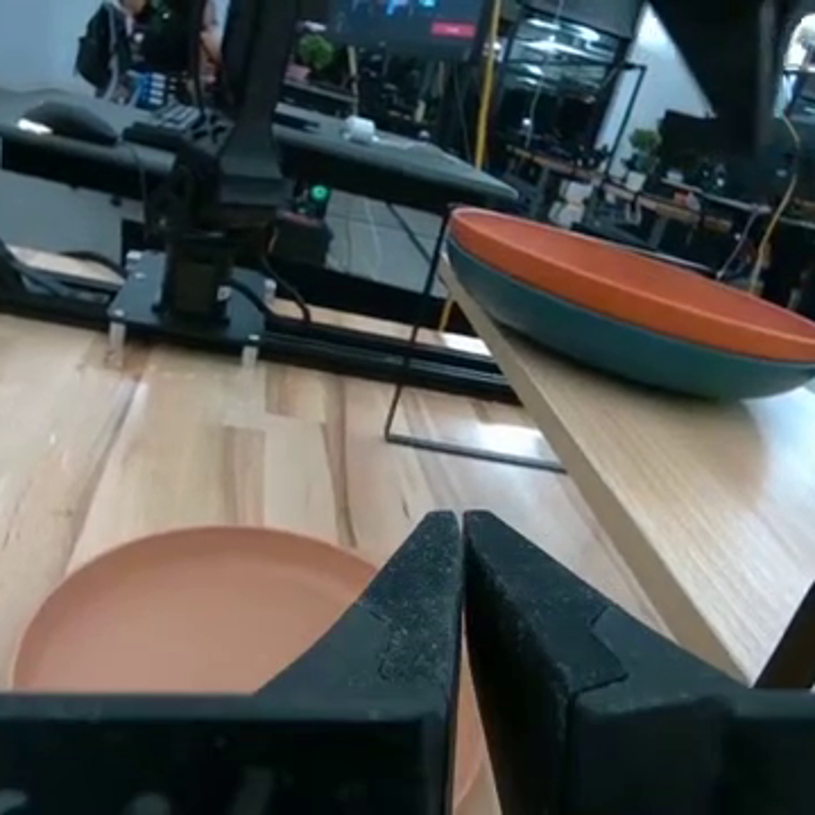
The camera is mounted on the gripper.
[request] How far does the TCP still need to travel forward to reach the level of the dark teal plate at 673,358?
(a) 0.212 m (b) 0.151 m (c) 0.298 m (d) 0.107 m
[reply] (a)
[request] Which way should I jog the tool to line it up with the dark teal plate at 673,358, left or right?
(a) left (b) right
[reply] (b)
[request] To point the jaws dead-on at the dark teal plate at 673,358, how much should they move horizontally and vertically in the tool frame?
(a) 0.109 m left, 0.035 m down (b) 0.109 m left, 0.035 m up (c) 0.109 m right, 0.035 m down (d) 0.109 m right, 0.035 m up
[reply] (c)
